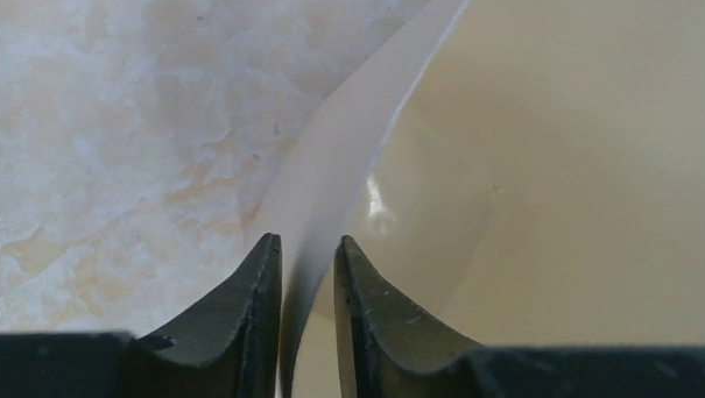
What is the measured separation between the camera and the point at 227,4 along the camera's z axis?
360 millimetres

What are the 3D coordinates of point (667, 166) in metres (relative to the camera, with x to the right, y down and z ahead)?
(0.155, -0.016, 0.262)

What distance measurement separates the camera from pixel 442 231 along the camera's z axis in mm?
418

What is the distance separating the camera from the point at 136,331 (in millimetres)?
349

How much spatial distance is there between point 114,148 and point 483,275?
297mm

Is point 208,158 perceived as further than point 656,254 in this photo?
Yes

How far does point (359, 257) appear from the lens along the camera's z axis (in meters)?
0.135

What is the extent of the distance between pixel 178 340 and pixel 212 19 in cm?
32.8

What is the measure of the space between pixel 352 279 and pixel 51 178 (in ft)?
0.981

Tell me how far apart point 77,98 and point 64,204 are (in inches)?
2.93

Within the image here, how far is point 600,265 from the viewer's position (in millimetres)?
311

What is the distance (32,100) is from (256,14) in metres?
0.170

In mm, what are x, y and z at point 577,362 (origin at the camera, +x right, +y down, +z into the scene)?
(16, 11, 37)

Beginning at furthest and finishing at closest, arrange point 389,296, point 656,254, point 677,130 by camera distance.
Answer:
point 656,254 → point 677,130 → point 389,296

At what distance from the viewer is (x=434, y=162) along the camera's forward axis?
411 mm

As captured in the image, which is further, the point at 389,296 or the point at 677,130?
the point at 677,130

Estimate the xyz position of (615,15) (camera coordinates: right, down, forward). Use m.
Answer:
(0.106, -0.075, 0.211)

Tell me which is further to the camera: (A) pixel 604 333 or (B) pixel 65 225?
(B) pixel 65 225

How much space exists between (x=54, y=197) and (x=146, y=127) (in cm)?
7.9

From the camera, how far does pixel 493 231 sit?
16.59 inches

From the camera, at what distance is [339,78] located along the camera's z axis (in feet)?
1.266

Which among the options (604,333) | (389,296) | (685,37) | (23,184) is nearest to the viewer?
(389,296)

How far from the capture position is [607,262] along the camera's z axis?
1.006 ft
